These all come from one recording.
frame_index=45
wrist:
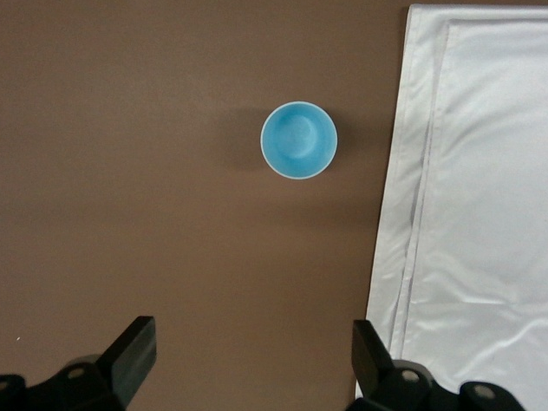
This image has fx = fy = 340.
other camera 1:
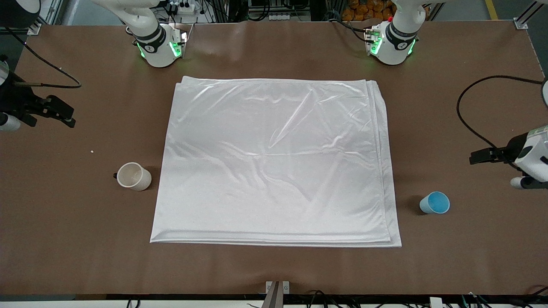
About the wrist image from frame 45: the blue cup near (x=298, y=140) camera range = 0.412 m.
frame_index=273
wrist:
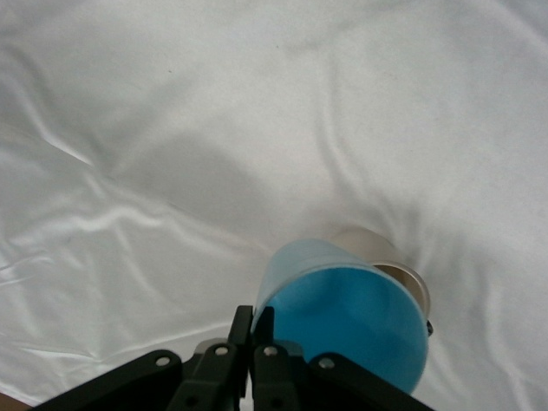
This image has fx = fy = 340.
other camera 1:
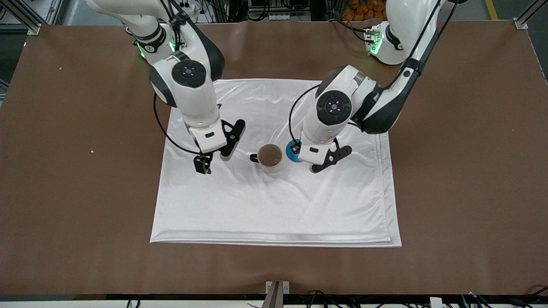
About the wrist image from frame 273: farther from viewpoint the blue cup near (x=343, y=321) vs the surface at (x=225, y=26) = The surface at (x=225, y=26).
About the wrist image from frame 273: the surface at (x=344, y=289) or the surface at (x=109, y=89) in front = The surface at (x=344, y=289).
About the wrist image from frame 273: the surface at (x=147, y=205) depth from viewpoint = 0.352 m.
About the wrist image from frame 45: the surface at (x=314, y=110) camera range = 0.336 m.
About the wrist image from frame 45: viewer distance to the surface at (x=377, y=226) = 0.440 m.
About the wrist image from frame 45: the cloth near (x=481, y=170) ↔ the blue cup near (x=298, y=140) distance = 0.232 m.
